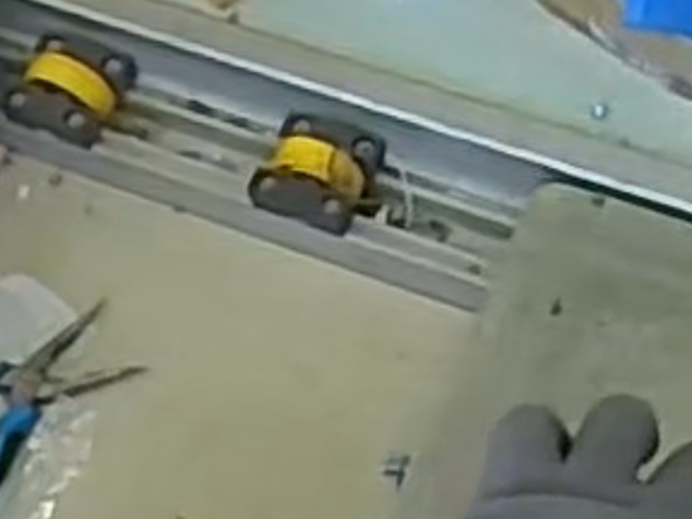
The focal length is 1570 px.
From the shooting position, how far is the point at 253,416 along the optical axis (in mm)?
785

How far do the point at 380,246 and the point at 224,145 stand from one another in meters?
0.110

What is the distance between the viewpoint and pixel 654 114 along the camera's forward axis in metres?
0.761

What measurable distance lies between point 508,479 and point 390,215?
36.2 cm

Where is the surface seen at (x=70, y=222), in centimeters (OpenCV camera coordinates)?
(-14.8, -2.0, 85.4)

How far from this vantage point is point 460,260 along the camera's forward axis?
2.582 feet

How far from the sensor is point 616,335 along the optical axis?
27.86 inches

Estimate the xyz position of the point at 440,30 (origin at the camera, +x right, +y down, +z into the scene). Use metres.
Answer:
(0.048, -0.117, 0.795)

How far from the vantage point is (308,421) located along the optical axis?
778 millimetres

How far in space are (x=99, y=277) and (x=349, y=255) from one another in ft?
0.454

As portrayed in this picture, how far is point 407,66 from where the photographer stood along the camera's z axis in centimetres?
80.1

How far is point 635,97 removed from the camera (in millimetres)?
763

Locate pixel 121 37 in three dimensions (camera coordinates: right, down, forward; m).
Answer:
(-0.120, -0.119, 0.844)

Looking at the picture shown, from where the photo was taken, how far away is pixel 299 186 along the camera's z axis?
78.6 cm

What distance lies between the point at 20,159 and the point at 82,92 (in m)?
0.071

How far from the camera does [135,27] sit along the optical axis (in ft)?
2.692

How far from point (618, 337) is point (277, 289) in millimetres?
201

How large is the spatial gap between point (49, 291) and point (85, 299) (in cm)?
1.9
